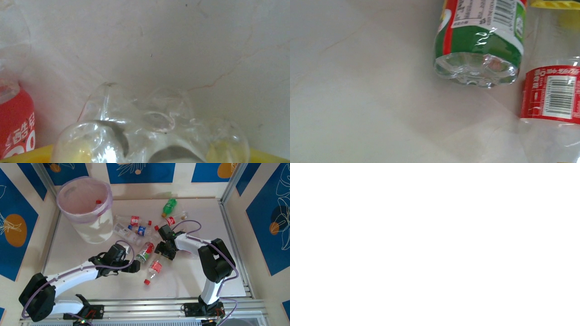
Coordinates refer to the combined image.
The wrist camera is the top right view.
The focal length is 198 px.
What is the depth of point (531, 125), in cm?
17.3
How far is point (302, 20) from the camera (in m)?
0.134
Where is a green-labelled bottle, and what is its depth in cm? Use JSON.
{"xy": [482, 28], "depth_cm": 11.1}
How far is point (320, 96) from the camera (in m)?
0.136
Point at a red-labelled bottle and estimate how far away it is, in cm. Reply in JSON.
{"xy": [560, 98], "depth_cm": 15.7}
